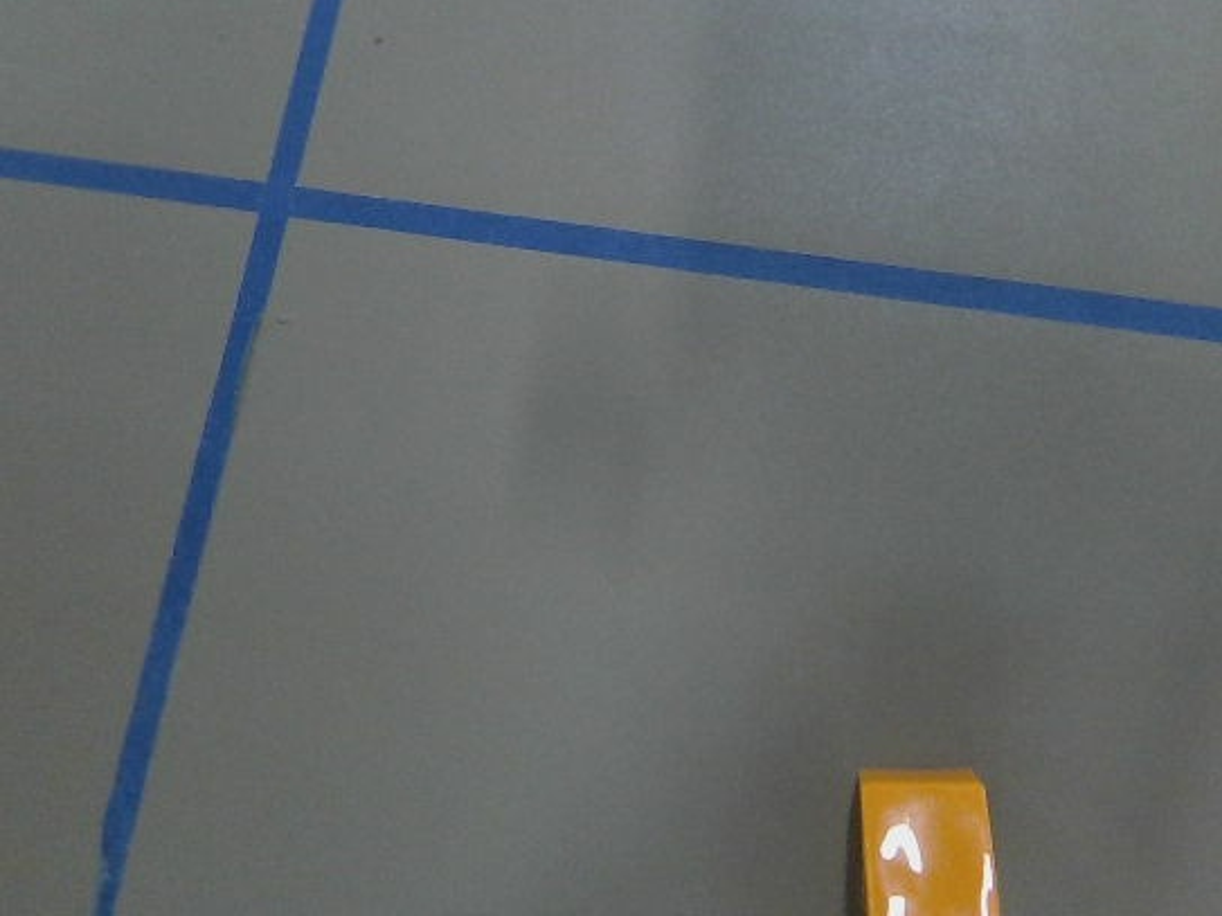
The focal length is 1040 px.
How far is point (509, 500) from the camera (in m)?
0.305
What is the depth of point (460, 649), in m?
0.299
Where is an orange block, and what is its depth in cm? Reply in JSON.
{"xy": [928, 849], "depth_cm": 25.6}
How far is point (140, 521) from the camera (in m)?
0.314
